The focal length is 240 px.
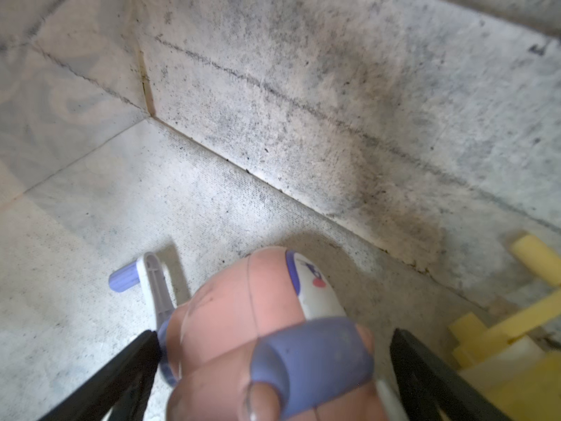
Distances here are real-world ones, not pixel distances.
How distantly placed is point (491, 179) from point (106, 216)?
0.641ft

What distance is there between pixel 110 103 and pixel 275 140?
0.101 m

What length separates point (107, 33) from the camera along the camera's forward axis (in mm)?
122

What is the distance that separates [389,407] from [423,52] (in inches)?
4.53

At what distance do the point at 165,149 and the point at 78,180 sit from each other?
1.99 inches

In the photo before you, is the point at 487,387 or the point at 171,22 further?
the point at 171,22

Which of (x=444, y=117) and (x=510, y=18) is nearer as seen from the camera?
(x=510, y=18)

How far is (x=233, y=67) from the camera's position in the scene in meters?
0.124

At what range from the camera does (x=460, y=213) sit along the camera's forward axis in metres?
0.118

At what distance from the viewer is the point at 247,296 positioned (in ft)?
0.250

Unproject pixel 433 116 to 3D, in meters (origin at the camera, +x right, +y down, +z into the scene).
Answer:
(0.064, -0.037, 0.100)

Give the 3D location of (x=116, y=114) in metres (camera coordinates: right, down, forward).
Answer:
(-0.102, -0.055, 0.143)

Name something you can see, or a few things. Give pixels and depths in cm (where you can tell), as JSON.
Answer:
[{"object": "white crank", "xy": [155, 281], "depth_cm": 11.6}, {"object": "pink sharpener", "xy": [232, 302], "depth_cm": 7.7}, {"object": "yellow sharpener", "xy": [524, 363]}]

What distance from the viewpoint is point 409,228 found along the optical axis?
0.135 metres

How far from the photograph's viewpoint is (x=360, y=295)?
139 millimetres

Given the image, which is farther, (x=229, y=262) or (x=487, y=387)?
(x=229, y=262)

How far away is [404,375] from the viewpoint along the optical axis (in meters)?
0.088

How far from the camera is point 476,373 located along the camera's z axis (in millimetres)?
98
